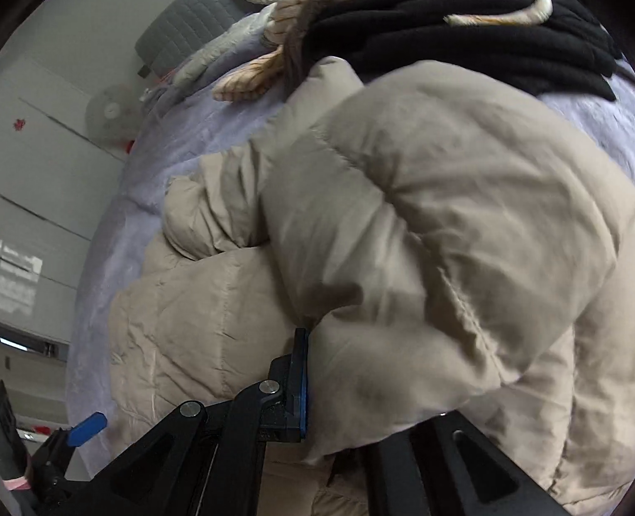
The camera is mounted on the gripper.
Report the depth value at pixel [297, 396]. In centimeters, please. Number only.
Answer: 7.4
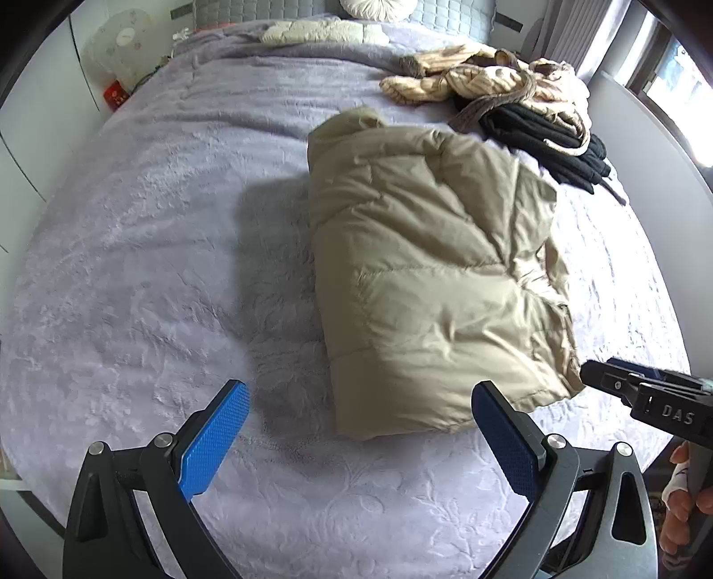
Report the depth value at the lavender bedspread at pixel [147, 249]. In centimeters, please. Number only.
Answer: 33.8
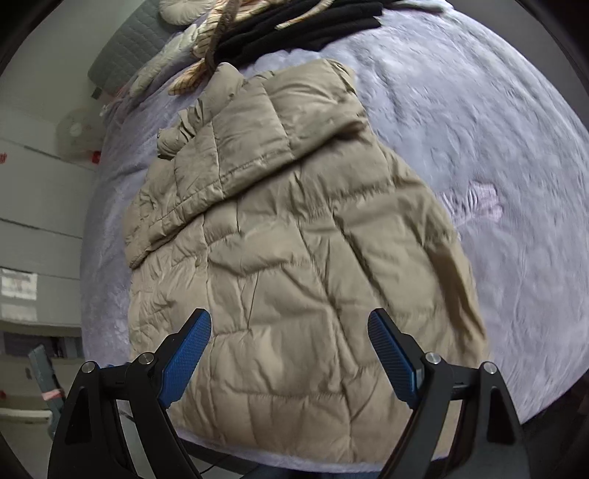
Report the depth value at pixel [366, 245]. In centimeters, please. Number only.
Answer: 18.3
